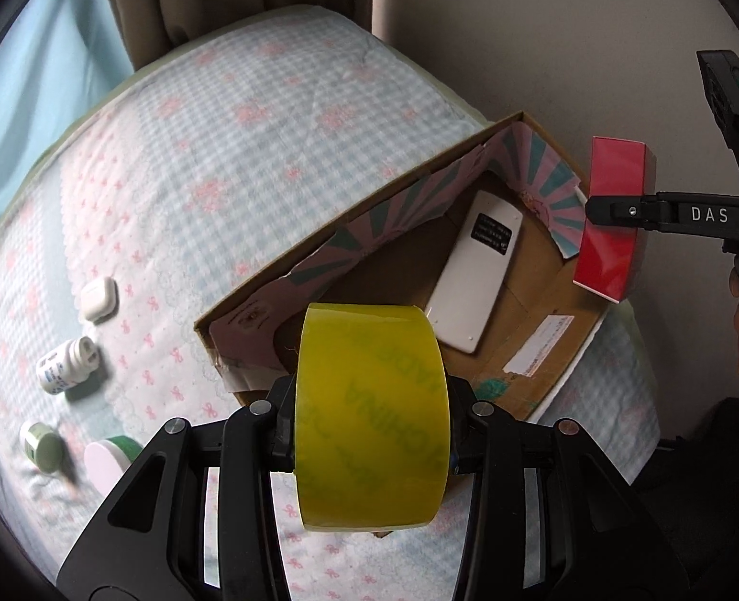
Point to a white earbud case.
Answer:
(99, 299)

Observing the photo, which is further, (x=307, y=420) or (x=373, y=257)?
(x=373, y=257)

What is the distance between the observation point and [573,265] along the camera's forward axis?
24.8cm

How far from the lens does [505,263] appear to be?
0.845 feet

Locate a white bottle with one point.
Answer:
[67, 364]

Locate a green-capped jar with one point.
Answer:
[40, 448]

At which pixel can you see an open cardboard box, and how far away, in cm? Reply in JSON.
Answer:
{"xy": [535, 350], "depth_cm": 20.1}

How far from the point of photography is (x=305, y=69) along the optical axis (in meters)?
0.312

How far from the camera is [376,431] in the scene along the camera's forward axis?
0.237 feet

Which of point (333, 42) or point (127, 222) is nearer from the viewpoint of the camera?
point (127, 222)

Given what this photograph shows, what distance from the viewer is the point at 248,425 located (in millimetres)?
72

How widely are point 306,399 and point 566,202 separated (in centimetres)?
28.7

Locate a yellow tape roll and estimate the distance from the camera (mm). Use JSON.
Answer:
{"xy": [373, 417], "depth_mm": 73}

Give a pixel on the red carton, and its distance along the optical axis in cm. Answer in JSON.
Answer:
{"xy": [609, 257], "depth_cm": 14.3}

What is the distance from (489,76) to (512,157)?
0.332 meters

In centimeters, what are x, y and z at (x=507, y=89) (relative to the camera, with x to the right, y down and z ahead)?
(25.9, -38.9, 40.0)

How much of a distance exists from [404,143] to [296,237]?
0.161 m

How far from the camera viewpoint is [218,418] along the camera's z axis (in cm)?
23.4

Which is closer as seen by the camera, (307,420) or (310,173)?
(307,420)

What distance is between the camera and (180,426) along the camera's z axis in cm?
6.7

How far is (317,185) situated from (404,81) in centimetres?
21.1

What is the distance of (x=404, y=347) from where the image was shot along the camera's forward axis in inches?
3.44

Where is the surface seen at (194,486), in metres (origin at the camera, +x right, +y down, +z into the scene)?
(-0.046, 0.051, 0.057)
